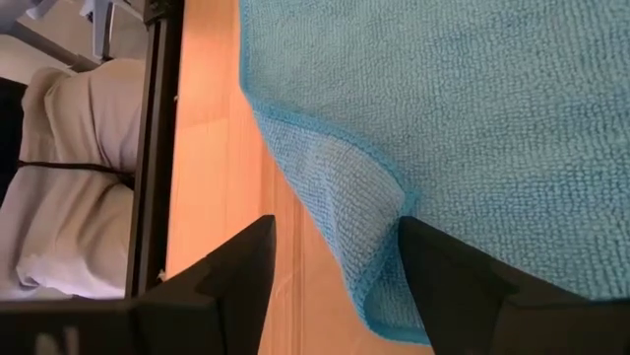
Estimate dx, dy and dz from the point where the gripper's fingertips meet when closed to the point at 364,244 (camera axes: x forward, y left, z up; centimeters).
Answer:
(0.1, -0.6, -0.5)

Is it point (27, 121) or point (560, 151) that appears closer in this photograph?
point (560, 151)

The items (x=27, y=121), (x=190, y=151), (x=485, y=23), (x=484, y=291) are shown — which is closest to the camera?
(x=484, y=291)

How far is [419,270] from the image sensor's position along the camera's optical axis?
0.091 m

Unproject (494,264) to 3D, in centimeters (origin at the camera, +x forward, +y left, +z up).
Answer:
(6.9, -3.9, -1.9)

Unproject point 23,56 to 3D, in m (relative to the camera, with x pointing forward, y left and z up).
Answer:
(0.693, 0.644, 0.263)

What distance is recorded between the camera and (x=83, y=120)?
58.4cm

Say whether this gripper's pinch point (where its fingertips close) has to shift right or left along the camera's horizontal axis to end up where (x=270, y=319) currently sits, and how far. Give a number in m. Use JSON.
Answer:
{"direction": "left", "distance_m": 0.032}

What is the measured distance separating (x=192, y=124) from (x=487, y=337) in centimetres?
18.3

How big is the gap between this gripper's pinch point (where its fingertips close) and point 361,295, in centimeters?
2.3

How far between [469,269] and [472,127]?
0.223 feet

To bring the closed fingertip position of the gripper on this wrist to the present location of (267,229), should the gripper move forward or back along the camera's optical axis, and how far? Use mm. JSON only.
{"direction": "back", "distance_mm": 22}

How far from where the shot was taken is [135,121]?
1.959 feet

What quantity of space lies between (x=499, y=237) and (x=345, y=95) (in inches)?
3.33

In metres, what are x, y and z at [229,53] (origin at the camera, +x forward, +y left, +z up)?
(0.188, 0.051, 0.073)

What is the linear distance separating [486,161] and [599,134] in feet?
0.108

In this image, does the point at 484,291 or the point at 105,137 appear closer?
the point at 484,291

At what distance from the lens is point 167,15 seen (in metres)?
0.220

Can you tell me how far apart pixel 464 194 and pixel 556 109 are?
0.041 metres

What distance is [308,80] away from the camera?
156 millimetres

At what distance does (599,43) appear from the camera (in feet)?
0.339

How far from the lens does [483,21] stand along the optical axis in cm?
12.2

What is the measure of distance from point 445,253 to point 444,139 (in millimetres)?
59

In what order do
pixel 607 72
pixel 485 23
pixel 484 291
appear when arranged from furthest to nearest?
pixel 485 23 > pixel 607 72 > pixel 484 291

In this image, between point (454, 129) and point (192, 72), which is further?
point (192, 72)

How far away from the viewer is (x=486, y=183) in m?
0.113

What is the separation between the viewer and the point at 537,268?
0.102 m
